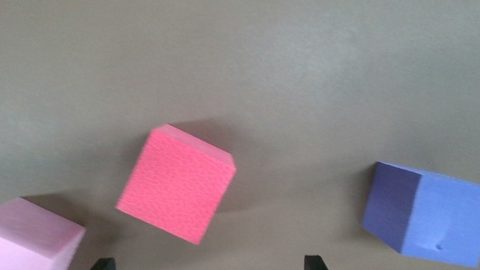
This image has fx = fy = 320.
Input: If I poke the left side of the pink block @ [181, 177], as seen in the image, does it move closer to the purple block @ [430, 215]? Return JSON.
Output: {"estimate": "yes"}
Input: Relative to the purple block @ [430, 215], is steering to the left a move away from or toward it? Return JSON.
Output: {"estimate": "away from"}
